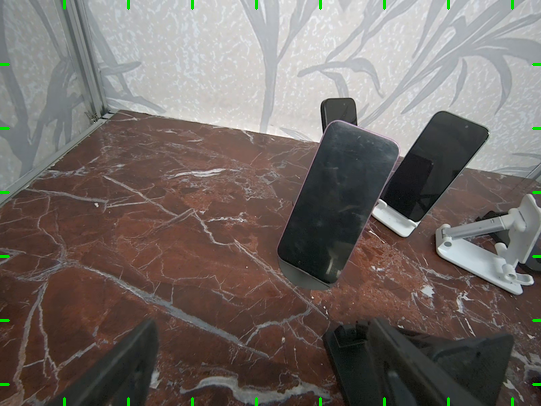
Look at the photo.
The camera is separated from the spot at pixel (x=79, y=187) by 31 cm.
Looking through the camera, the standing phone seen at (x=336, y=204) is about 23 cm away.
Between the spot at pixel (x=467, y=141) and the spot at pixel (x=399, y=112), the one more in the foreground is the spot at pixel (x=467, y=141).
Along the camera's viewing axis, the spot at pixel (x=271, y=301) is 25 cm out.
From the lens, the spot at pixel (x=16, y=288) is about 21 cm away.
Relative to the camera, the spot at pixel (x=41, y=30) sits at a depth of 37 cm.
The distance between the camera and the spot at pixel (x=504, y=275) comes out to 32 cm.
